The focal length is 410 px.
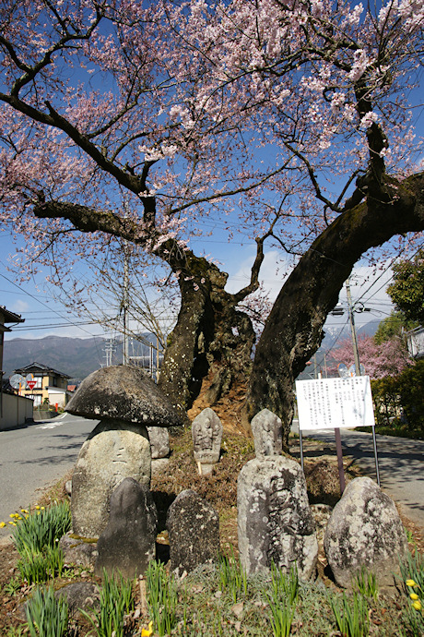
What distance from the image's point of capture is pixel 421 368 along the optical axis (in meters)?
16.6

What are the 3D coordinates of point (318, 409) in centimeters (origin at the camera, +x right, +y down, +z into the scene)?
(142, 121, 547)

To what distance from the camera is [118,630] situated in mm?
2615

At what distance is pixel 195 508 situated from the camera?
3.65m

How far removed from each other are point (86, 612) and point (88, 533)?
54.5 inches

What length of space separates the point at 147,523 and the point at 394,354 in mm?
33207

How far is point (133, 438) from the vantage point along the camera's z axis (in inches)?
183

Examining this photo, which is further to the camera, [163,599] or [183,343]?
[183,343]

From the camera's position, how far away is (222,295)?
37.0ft

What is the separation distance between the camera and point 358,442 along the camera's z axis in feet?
47.8

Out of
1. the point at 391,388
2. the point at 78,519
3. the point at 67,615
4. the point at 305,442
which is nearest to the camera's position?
the point at 67,615

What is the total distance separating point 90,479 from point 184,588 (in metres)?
1.73

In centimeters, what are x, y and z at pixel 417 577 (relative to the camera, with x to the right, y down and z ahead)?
(136, 172, 272)

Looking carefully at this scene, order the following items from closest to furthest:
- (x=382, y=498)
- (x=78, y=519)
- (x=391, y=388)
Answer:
(x=382, y=498), (x=78, y=519), (x=391, y=388)

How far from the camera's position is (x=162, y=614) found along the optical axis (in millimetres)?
2752

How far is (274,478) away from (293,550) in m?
0.57

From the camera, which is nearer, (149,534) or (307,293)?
(149,534)

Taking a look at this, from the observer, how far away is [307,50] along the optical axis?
5.56 m

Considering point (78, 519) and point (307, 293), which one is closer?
point (78, 519)

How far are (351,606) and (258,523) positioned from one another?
85 centimetres

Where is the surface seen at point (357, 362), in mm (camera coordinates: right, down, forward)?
(8188, 2469, 23094)

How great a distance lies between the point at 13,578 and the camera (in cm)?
373

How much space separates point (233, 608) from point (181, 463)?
16.3 feet
